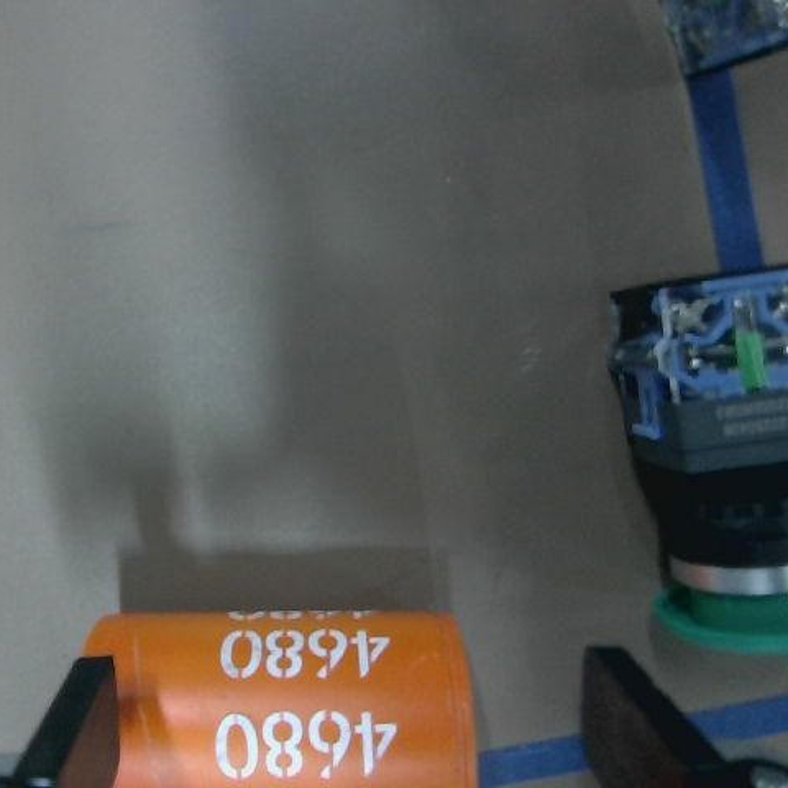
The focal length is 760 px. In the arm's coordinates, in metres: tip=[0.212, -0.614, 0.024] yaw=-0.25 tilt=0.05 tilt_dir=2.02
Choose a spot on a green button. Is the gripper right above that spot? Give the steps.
Green button: at (729, 475)
Spot straight below the gripper: (342, 669)
Error right in the picture ≈ 0.080 m
Error up in the picture ≈ 0.040 m
Picture right, in the arm's axes = (cos(yaw), sin(yaw)) = (cos(-0.25), sin(-0.25)) = (0.969, -0.247)
Picture up, in the arm's axes = (-sin(yaw), cos(yaw)) = (0.247, 0.969)
Move = error right × picture right + error up × picture up = 0.080 × (0.969, -0.247) + 0.040 × (0.247, 0.969) = (0.087, 0.019) m
Target = tip + move = (0.212, -0.614) + (0.087, 0.019) = (0.299, -0.595) m
Length of the move = √(0.087² + 0.019²) = 0.089 m
Lined up (within 0.02 m)? 0.089 ≥ 0.02, so no
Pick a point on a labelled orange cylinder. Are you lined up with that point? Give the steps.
Labelled orange cylinder: at (281, 700)
Spot straight below the gripper: (342, 669)
Error right in the picture ≈ -0.013 m
Error up in the picture ≈ -0.002 m
Picture right, in the arm's axes = (cos(yaw), sin(yaw)) = (cos(-0.25), sin(-0.25)) = (0.969, -0.247)
Picture up, in the arm's axes = (-sin(yaw), cos(yaw)) = (0.247, 0.969)
Move = error right × picture right + error up × picture up = -0.013 × (0.969, -0.247) + (-0.002) × (0.247, 0.969) = (-0.013, 0.001) m
Target = tip + move = (0.212, -0.614) + (-0.013, 0.001) = (0.199, -0.613) m
Length of the move = √((-0.013)² + 0.001²) = 0.013 m
Lined up (within 0.02 m)? 0.013 < 0.02, so yes
